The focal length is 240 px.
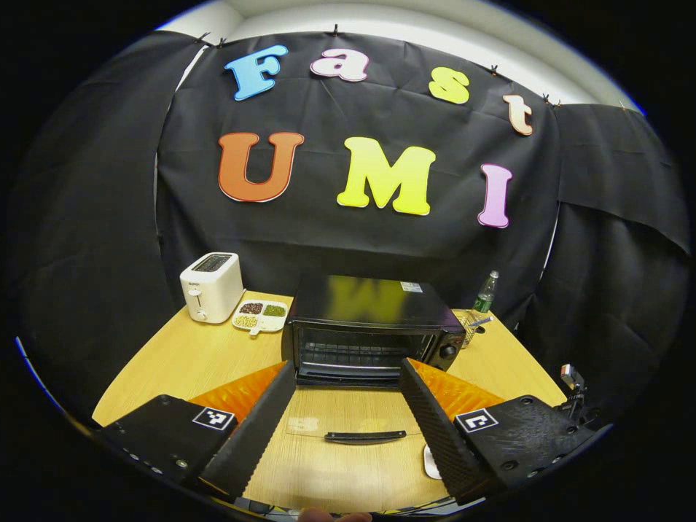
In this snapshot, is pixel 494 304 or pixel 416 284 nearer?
pixel 416 284

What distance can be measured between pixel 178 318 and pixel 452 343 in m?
0.68

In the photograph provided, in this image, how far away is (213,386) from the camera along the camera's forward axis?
1.128 feet

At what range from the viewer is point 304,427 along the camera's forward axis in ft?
1.00

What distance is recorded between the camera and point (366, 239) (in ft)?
2.59

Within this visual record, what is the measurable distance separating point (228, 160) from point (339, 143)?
386 millimetres

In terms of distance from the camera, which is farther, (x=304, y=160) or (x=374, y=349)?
(x=304, y=160)

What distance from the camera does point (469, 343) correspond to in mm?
568

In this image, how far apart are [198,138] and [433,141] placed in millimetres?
846

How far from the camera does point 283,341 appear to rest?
0.35 m

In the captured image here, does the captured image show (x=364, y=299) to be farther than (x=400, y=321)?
Yes

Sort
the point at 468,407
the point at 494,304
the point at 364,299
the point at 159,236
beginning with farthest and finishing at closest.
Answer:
the point at 494,304 > the point at 159,236 > the point at 364,299 > the point at 468,407

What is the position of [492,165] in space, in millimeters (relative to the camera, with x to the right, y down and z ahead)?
(546, -419, 695)

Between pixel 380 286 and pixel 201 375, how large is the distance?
454 millimetres

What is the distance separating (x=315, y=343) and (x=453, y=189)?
2.393ft

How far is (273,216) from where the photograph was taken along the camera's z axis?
740 mm

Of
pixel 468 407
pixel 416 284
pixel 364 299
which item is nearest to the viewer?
pixel 468 407

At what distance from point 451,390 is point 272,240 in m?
0.75

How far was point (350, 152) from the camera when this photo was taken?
2.310ft

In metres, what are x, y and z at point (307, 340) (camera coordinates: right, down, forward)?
(-0.088, 0.192, 0.464)

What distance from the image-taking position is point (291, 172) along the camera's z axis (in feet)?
2.30

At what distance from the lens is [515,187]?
713 mm

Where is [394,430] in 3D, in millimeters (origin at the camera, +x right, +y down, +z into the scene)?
(82, 349, 310)
